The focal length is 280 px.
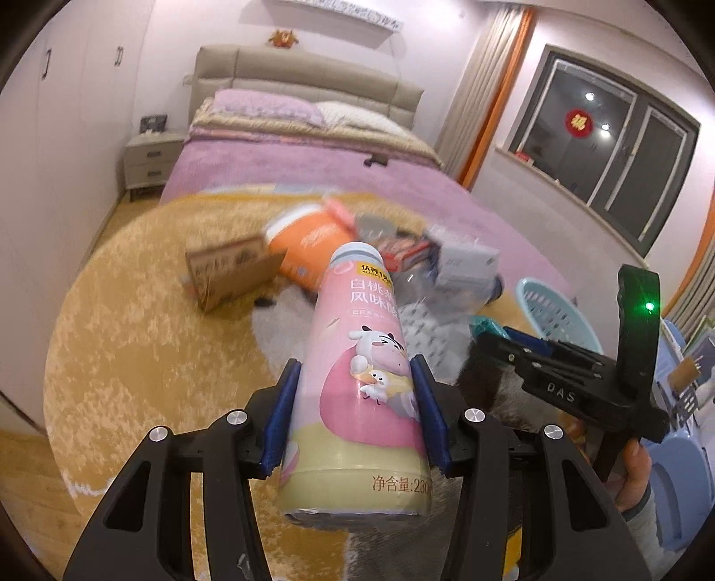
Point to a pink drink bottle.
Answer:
[358,358]

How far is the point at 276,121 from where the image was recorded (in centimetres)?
124.4

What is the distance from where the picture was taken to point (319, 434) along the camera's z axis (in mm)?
73

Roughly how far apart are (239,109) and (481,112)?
6.461 ft

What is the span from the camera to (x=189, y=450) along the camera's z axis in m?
0.060

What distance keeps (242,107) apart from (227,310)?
4.987 ft

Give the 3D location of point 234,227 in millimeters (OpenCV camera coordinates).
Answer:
(-144, -81, 292)

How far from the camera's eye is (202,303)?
199 millimetres

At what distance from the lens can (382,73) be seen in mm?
1737

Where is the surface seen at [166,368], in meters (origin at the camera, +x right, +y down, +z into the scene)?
(-0.144, 0.054, 0.165)

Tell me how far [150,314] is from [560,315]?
0.734m

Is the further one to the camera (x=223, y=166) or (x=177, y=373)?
(x=223, y=166)

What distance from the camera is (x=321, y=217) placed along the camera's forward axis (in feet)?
0.898

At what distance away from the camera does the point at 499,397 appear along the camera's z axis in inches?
9.44

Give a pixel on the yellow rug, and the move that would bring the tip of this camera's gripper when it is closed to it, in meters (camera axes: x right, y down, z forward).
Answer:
(134, 335), offset (-0.182, -0.002, 0.038)

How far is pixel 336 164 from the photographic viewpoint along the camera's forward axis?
1.206 meters

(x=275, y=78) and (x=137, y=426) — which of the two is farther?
(x=275, y=78)

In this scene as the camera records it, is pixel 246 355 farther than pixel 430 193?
No

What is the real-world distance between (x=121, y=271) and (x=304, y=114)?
1.540 m
